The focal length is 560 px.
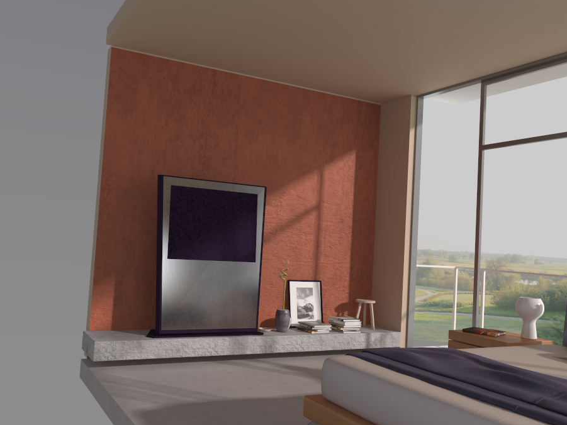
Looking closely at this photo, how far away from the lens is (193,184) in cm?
565

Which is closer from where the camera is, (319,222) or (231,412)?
(231,412)

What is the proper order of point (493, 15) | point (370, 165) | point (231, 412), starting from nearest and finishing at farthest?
point (231, 412) < point (493, 15) < point (370, 165)

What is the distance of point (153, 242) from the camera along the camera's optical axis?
5.84 metres

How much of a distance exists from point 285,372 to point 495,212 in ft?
63.6

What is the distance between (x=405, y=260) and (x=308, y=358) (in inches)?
66.1

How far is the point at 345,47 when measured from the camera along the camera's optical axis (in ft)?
17.6

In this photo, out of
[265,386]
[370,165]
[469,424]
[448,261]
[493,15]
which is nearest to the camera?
[469,424]

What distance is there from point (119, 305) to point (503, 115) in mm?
20890

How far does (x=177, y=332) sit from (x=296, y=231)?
197 cm

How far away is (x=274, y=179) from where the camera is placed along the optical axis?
258 inches

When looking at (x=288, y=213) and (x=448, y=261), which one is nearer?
(x=288, y=213)

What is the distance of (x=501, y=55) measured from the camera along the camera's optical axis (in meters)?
5.34

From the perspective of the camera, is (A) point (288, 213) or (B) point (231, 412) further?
(A) point (288, 213)

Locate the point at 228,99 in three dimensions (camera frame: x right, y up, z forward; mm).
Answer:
(-626, 1276, 6291)

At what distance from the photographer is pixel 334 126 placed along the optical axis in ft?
22.9

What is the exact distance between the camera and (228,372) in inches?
207

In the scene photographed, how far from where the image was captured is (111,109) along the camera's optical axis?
5.65m

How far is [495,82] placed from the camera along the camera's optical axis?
5951 mm

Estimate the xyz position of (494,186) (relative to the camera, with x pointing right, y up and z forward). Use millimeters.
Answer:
(8580, 1063, 22807)

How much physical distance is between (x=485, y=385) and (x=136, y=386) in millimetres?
2894

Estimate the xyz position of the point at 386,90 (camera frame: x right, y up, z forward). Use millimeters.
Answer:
(1246, 1470, 6746)

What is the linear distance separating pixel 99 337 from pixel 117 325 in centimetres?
45
